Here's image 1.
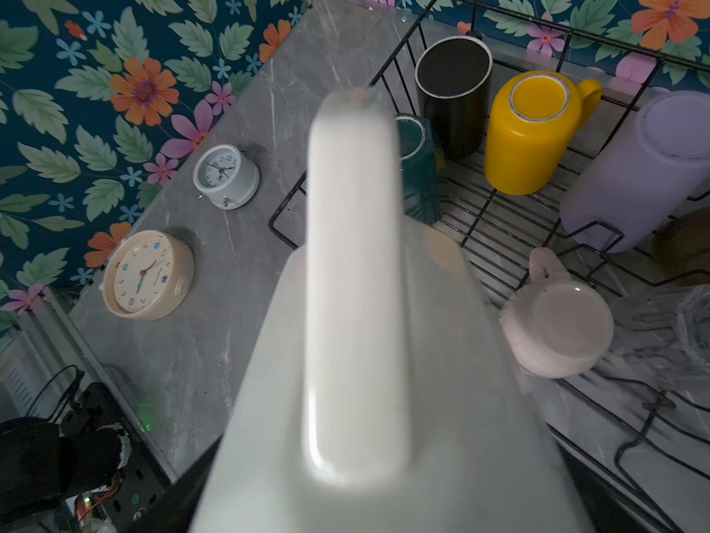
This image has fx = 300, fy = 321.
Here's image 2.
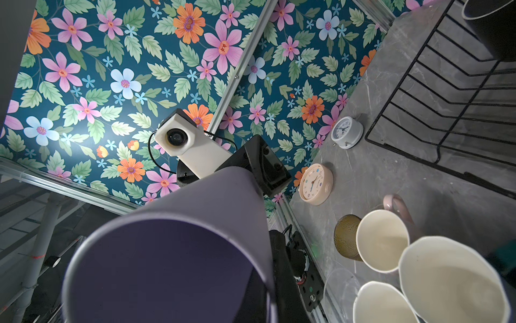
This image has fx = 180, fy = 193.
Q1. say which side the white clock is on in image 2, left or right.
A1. Right

